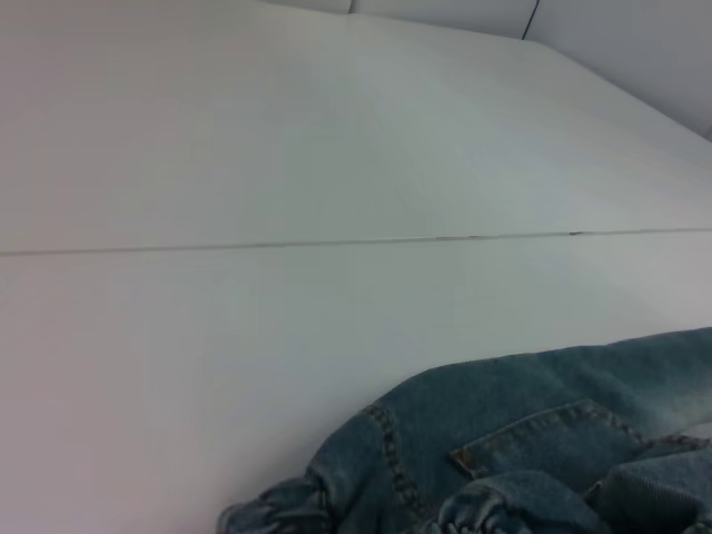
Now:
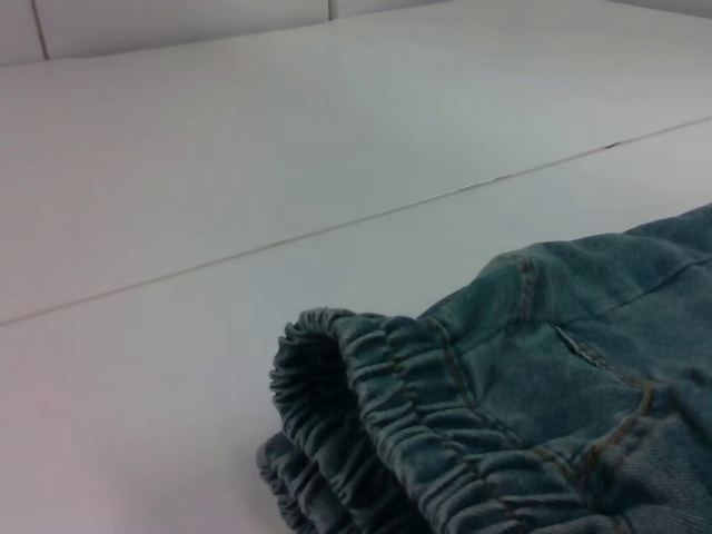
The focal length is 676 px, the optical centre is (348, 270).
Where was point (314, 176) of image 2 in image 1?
[308, 182]
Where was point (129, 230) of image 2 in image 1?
[127, 188]
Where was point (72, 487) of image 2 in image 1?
[44, 439]
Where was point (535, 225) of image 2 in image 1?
[494, 293]
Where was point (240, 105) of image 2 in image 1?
[251, 81]
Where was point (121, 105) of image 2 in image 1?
[134, 43]
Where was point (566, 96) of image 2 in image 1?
[547, 169]
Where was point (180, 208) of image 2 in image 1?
[179, 179]
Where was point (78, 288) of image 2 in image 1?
[71, 236]
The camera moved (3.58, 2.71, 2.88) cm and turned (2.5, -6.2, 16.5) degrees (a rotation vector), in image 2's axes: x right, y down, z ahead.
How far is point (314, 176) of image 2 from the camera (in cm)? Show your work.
Same point in image 1: (308, 182)
Lens distortion: small
Corrected for the turn = (308, 182) rotated by (-2.5, 6.2, -16.5) degrees = (361, 216)
Parallax in x = 361 - 314 = 47 px
Pixels from centre = 361 - 348 = 13 px
Depth = (focal length * move right - pixels from centre * move ahead) / parallax = (676 * 3.58 - 13 * 2.88) / 47 = (2420.08 - 37.44) / 47 = 2382.64 / 47 = 50.7 cm
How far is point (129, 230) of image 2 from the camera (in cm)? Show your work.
Same point in image 1: (127, 188)
Lens distortion: small
Corrected for the turn = (127, 188) rotated by (-2.5, 6.2, -16.5) degrees = (196, 273)
Parallax in x = 196 - 129 = 67 px
Pixels from centre = 196 - 348 = -152 px
Depth = (focal length * move right - pixels from centre * move ahead) / parallax = (676 * 3.58 - (-152) * 2.88) / 67 = (2420.08 - (-437.76)) / 67 = 2857.84 / 67 = 42.7 cm
